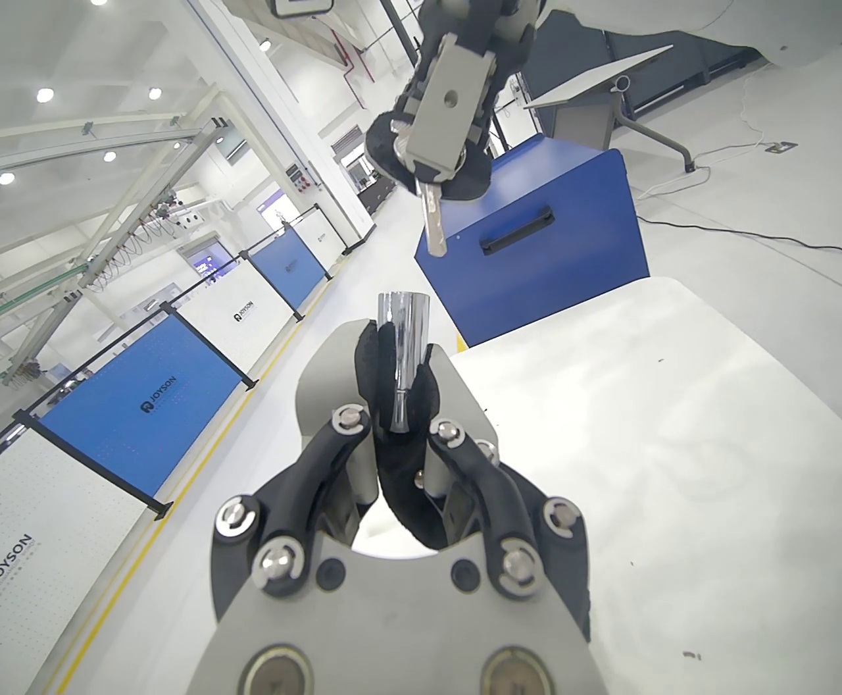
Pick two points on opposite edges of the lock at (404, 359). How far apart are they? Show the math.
Physical size ≈ 5.2 cm
Endpoints: (404, 291), (404, 432)
Size in pixels = 432 - 291 = 141 px
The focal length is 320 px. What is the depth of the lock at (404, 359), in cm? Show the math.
Distance = focal length · physical size / size in pixels = 320 · 5.2 / 141 = 11.8 cm
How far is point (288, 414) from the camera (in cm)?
239.7
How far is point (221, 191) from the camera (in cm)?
563.8
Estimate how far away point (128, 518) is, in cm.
219.5
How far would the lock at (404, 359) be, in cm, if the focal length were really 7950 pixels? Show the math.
Distance = focal length · physical size / size in pixels = 7950 · 5.2 / 141 = 293.2 cm
